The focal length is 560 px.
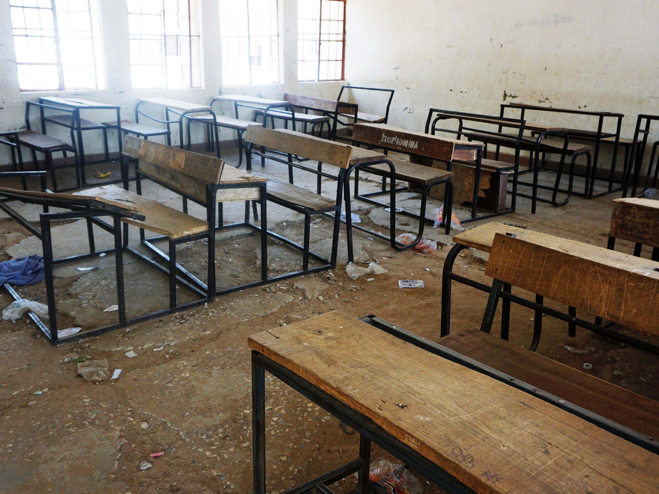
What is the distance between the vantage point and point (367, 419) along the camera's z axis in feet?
3.55

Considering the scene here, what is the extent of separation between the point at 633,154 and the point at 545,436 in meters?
6.20

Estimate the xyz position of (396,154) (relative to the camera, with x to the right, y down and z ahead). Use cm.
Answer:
(94, -131, 791)

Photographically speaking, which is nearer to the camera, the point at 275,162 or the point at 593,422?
the point at 593,422

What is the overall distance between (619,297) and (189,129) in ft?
19.3

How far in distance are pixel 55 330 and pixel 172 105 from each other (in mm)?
4256

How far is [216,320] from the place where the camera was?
114 inches

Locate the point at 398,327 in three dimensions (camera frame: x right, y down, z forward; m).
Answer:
(0.17, 0.20, 1.39)

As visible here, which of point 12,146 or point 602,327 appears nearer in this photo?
point 602,327

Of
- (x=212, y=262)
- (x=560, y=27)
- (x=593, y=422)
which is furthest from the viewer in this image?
(x=560, y=27)

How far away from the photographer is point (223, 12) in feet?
24.8

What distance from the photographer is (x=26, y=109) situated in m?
5.89

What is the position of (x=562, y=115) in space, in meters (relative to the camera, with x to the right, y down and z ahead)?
(2.88, -1.62, 6.93)

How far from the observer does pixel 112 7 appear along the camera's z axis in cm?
637

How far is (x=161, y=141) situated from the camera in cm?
681

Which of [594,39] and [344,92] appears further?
[344,92]

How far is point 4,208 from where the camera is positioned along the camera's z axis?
287cm

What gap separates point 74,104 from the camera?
5.55 metres

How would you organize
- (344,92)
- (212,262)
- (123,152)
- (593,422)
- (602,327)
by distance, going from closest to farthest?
(593,422) < (602,327) < (212,262) < (123,152) < (344,92)

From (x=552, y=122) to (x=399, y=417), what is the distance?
690 cm

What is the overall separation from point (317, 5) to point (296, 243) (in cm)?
609

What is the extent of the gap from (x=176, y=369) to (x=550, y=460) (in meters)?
1.85

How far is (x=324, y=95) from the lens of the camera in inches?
356
